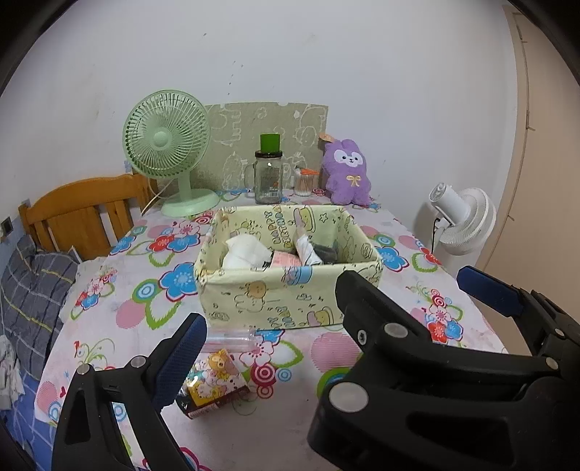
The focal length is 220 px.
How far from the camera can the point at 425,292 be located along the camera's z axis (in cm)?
32.2

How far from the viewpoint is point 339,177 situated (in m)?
0.589

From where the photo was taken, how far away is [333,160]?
1.957ft

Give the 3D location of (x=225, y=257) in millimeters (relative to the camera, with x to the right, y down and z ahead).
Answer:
(-87, 5, 279)

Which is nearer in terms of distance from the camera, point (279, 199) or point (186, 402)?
point (186, 402)

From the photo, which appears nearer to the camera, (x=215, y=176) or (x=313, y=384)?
(x=313, y=384)

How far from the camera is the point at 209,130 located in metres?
0.416

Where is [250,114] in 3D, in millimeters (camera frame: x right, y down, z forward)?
(-126, -414, 565)

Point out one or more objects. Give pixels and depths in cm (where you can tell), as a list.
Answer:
- white folded cloth (246, 251): 29.8 cm
- purple plush toy (347, 174): 58.4 cm
- green desk fan (170, 152): 39.6 cm
- fabric basket (286, 300): 22.7 cm
- wooden headboard (83, 214)
- patterned board (264, 126): 59.5 cm

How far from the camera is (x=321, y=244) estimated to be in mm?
360

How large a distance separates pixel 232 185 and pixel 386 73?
2.148ft

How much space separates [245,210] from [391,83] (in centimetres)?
68.1

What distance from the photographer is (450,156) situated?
700 millimetres

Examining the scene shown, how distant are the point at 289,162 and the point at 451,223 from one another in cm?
63.0

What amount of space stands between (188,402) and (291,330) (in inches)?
5.86

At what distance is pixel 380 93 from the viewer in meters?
0.557

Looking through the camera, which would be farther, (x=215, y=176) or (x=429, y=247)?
(x=429, y=247)

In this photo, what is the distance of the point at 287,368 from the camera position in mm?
221
